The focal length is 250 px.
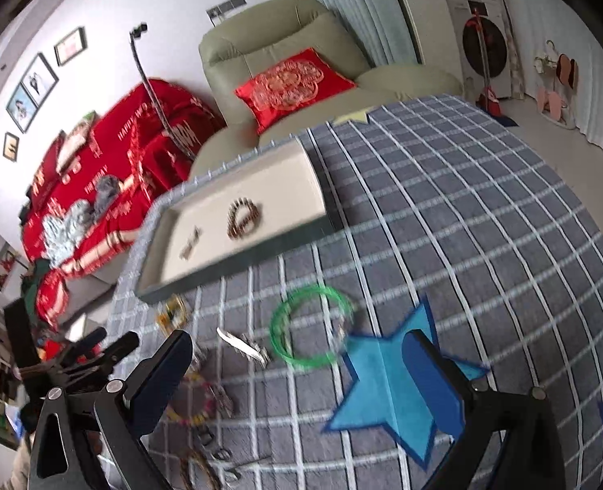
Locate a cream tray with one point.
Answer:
(303, 162)

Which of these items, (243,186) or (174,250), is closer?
(174,250)

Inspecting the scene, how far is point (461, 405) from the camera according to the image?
0.169 feet

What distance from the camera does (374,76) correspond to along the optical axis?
2.572ft

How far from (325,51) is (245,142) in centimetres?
66.8

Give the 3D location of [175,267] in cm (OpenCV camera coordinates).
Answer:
(-19.2, 3.2, 34.5)

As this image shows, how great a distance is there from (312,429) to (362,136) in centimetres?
40.4

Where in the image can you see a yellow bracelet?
(174, 310)

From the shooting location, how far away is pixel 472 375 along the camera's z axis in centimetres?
13.4

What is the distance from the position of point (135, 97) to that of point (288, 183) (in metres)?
1.53

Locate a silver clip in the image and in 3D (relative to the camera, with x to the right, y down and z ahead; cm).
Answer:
[243,345], at (-5.4, 9.4, 21.7)

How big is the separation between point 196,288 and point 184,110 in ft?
4.45

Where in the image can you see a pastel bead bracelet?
(200,402)

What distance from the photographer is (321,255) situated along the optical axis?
0.26 metres

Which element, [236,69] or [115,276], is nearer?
[236,69]

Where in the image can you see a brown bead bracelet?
[242,219]

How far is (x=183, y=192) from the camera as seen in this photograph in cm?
52.2

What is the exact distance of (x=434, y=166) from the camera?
0.913ft

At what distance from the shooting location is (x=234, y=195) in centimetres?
40.1

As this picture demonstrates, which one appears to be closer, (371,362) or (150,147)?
(371,362)

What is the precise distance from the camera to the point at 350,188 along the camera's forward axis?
308mm

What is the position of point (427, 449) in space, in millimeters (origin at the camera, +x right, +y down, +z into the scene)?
(90, 141, 113)

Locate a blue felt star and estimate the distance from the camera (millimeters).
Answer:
(387, 386), 157 millimeters
